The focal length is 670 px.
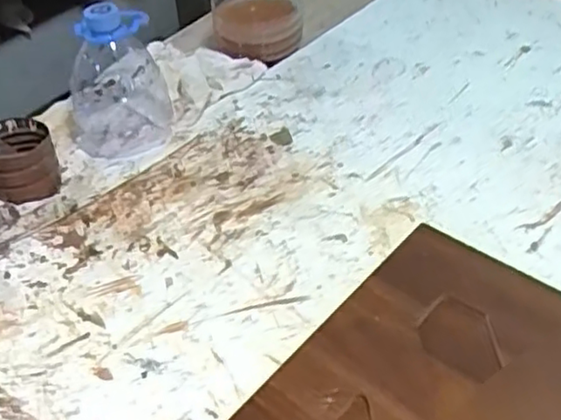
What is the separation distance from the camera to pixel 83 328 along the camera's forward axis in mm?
496

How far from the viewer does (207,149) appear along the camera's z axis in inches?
25.25

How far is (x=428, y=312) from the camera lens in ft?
1.350

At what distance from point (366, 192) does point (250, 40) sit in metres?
0.229

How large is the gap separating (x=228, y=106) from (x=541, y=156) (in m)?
0.303

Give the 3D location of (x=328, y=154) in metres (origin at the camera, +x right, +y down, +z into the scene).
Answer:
(0.045, -0.052, 0.631)

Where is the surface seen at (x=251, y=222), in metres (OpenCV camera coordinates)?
(-0.025, 0.011, 0.572)

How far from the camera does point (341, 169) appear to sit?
0.617m

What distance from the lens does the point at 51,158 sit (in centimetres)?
60.1

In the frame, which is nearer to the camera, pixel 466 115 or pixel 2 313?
pixel 2 313

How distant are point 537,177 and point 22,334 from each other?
0.444 metres

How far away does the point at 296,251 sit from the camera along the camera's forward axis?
1.791 ft

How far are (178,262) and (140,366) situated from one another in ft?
0.324

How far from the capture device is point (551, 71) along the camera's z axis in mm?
708

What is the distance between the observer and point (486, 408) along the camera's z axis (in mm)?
369

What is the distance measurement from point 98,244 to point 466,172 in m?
0.327

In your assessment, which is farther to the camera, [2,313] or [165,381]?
[2,313]

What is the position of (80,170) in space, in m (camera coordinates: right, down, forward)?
(-0.192, -0.038, 0.640)

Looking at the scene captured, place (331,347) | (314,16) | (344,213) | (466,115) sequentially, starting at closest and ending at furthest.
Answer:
(331,347) < (344,213) < (466,115) < (314,16)

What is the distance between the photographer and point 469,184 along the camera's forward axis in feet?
1.953

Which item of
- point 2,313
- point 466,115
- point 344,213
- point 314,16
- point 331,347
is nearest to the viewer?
point 331,347

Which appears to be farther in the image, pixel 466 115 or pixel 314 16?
pixel 314 16

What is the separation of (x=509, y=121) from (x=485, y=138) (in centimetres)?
3.6
